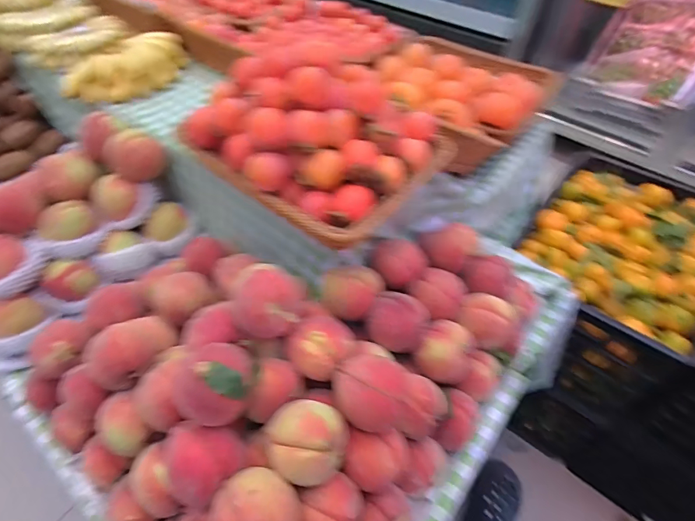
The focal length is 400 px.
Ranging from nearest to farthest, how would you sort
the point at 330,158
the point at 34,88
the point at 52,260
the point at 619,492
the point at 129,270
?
the point at 330,158
the point at 52,260
the point at 129,270
the point at 34,88
the point at 619,492

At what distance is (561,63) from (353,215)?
1629mm

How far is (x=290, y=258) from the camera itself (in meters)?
0.60

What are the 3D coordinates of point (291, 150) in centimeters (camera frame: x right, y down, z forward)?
(-6.6, -12.9, 46.7)

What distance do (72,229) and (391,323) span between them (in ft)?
1.67

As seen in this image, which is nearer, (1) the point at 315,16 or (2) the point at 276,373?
(2) the point at 276,373

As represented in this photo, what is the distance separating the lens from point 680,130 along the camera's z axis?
1.54m

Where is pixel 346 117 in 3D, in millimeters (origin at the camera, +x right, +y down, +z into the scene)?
(-2, -165, 465)

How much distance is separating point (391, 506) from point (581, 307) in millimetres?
494

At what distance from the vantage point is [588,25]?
158.7 cm

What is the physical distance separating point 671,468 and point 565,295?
45.3cm

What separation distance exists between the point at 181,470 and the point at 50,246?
1.433ft

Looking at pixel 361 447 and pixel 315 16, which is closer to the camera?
pixel 361 447

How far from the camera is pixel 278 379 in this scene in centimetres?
42.0

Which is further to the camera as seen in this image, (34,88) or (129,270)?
(34,88)

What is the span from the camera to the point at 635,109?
62.61 inches

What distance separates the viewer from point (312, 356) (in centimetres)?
43.2

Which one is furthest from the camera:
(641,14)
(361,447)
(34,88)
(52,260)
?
(641,14)

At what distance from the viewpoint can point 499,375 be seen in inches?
21.48

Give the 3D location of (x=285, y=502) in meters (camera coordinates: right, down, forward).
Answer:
(-0.055, 0.212, 0.353)

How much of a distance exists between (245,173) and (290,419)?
0.29 meters

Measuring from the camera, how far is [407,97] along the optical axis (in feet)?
1.99

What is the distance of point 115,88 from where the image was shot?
71.8 cm
